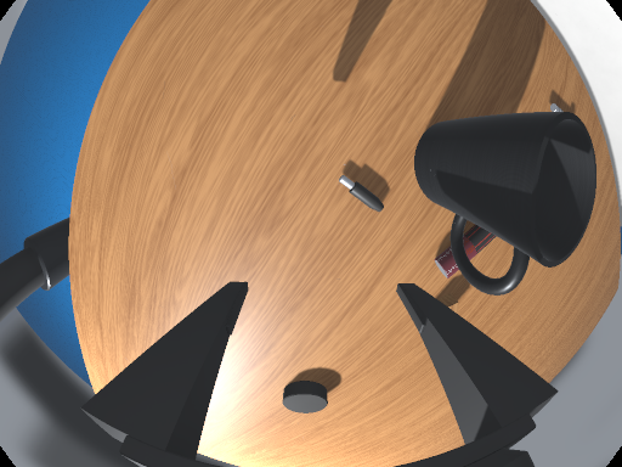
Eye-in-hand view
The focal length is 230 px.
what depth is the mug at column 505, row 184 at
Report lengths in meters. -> 0.068 meters
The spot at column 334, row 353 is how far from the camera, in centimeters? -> 22.1 centimeters
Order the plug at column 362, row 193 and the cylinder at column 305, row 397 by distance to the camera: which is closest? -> the plug
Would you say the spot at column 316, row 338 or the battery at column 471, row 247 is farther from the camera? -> the spot at column 316, row 338
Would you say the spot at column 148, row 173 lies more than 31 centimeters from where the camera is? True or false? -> false
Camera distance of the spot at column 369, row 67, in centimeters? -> 13.3 centimeters
